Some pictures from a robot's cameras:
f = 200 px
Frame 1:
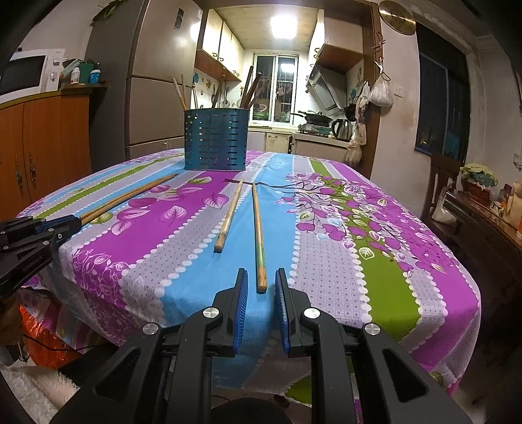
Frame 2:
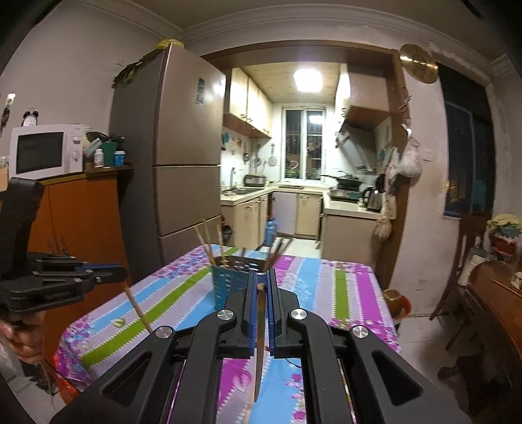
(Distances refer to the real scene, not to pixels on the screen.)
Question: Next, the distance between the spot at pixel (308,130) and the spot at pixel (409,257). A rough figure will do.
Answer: roughly 2.89 m

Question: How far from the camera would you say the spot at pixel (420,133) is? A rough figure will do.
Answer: Estimated at 0.96 m.

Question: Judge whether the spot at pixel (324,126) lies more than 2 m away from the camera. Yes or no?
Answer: Yes

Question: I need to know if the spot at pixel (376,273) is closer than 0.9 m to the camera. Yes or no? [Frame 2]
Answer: No

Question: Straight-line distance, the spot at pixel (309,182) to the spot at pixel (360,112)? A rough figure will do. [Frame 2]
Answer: It comes to 2.10 m.

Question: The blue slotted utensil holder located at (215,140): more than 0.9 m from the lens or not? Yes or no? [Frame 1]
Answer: No

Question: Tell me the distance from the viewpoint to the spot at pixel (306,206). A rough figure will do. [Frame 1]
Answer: The camera is 0.26 m from the spot at pixel (306,206).

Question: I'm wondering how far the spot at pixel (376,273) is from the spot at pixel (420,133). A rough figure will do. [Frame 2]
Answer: 1.21 m or so.

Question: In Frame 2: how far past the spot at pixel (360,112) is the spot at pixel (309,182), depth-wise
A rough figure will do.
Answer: 2.08 m, approximately.

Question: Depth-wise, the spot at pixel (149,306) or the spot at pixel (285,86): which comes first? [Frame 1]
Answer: the spot at pixel (149,306)

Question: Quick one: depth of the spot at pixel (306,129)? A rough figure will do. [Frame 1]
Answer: The spot at pixel (306,129) sits about 2.00 m away.

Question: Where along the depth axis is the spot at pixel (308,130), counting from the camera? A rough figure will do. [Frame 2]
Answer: 3.31 m.

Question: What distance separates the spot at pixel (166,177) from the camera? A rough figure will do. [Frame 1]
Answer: 0.35 m.

